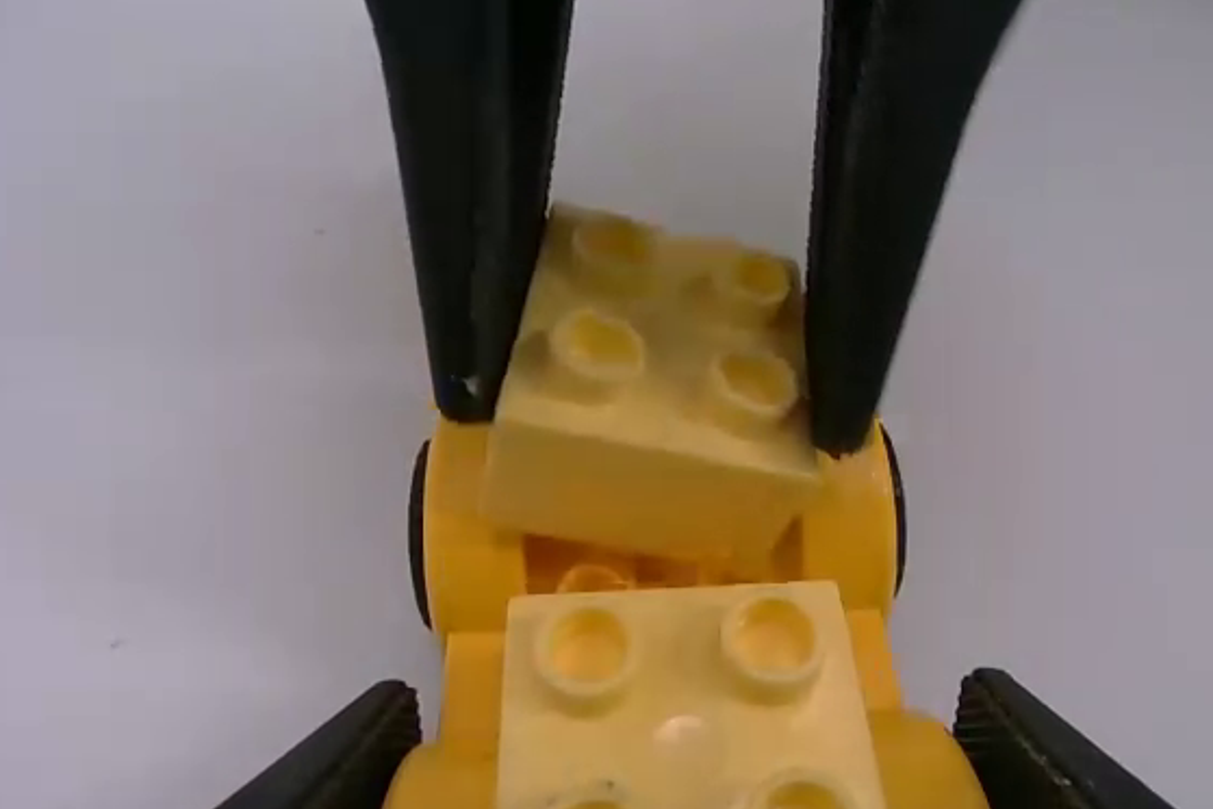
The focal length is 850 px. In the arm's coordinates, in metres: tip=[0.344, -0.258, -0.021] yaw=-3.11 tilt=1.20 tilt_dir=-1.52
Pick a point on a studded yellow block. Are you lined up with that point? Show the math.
Studded yellow block: at (678, 758)
Where the gripper would land, going straight down: (689, 725)
Offset right in the picture ≈ 0.000 m
Offset up in the picture ≈ -0.013 m
Picture right, in the arm's axes = (cos(yaw), sin(yaw)) = (cos(-3.11), sin(-3.11)) = (-1.000, -0.032)
Picture up, in the arm's axes = (-sin(yaw), cos(yaw)) = (0.032, -1.000)
Move = offset right × picture right + offset up × picture up = 0.000 × (-1.000, -0.032) + (-0.013) × (0.032, -1.000) = (0.000, 0.013) m
New position = tip + move = (0.344, -0.258) + (0.000, 0.013) = (0.344, -0.245) m
Length of the move = √(0.000² + 0.013²) = 0.013 m
Lined up (within 0.02 m)? 0.013 < 0.02, so yes
